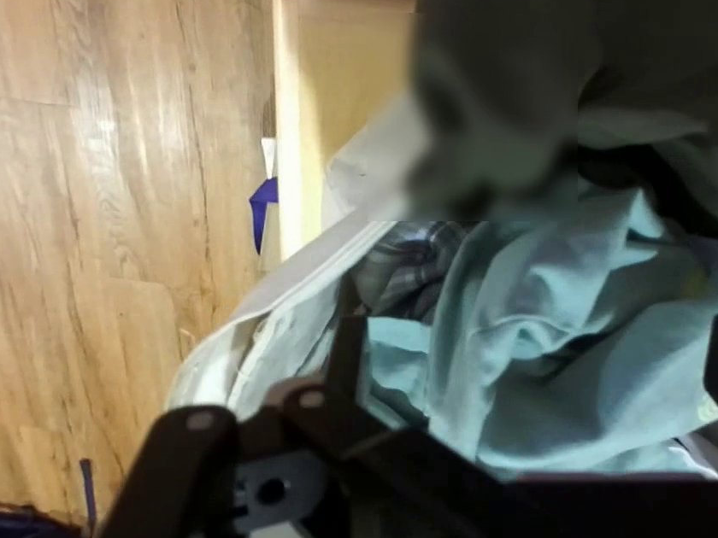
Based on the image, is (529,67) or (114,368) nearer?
(529,67)

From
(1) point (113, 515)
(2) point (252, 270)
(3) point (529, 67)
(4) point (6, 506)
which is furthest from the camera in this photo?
(4) point (6, 506)

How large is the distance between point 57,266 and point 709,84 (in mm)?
1315

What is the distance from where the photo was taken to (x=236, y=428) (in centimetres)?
11.1

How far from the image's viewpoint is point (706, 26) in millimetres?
171

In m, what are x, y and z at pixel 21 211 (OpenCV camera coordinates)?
(-0.622, -0.107, 1.241)

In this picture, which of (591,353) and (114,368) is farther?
(114,368)

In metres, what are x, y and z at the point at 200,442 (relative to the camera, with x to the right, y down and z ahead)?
(-0.025, 0.028, 0.104)

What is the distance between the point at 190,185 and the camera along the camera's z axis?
1.15 metres

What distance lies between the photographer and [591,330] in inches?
7.75

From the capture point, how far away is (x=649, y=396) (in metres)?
0.19

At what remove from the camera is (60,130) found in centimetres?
114.5

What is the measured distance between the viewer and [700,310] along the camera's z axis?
0.637 feet

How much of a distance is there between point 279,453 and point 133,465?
2.4cm

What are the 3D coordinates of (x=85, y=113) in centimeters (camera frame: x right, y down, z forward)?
(-45.8, -26.4, 112.0)

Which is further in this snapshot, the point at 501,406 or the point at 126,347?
the point at 126,347

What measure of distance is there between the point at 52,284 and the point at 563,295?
131.7 centimetres

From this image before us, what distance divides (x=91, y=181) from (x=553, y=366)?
1134 mm

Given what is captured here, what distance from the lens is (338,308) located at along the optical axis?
35.8cm

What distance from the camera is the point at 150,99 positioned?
3.562 feet

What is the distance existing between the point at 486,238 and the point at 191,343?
1.19m

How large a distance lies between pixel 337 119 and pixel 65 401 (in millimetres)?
1175

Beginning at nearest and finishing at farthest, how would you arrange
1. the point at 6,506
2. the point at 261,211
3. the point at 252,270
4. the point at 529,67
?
the point at 529,67 < the point at 261,211 < the point at 252,270 < the point at 6,506
